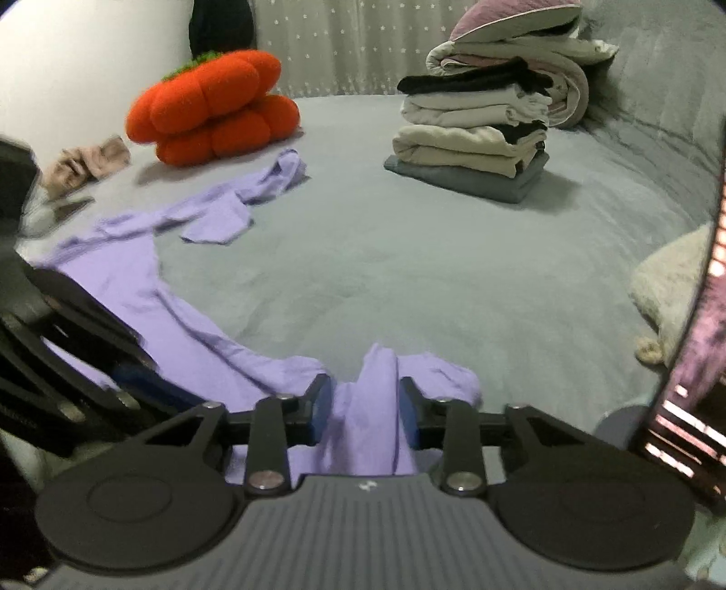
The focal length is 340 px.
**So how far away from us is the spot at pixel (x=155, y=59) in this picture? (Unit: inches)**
62.9 inches

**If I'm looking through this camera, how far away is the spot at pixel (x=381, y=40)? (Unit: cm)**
183.7 centimeters

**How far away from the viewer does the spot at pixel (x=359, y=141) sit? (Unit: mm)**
623 millimeters

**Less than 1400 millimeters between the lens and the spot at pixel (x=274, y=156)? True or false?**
true

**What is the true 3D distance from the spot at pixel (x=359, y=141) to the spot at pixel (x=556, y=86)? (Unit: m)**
0.654 meters

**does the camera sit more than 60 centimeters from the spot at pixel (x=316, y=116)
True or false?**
true

